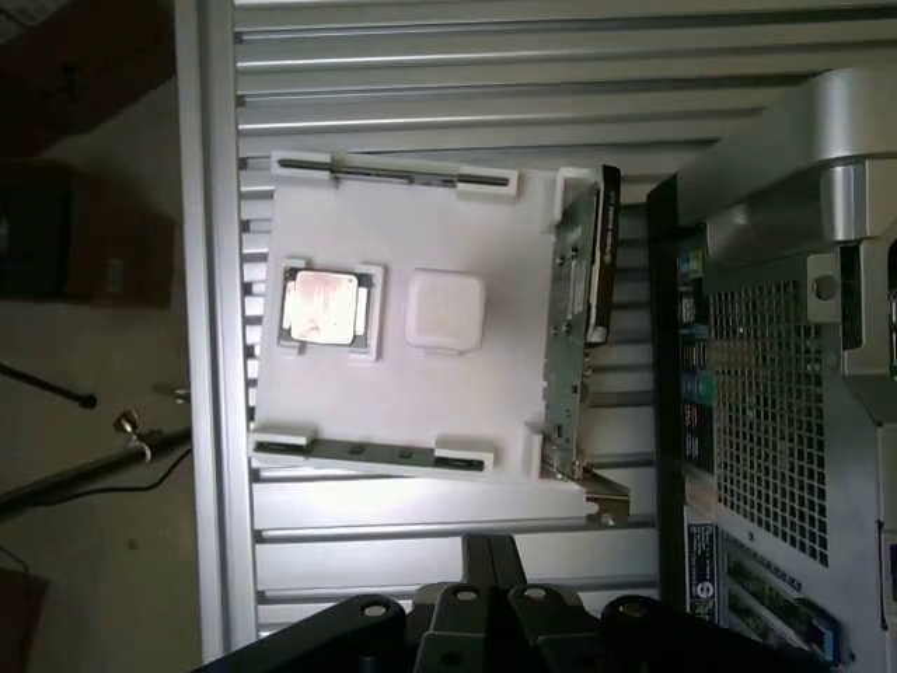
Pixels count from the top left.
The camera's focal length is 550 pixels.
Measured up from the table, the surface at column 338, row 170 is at 1 in.
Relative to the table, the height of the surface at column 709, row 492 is 2 in.
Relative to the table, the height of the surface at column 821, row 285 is 6 in.
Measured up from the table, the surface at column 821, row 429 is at 5 in.
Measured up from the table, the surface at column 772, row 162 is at 6 in.
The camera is 14 in above the table.
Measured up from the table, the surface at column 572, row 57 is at 0 in.
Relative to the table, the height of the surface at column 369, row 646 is 10 in.
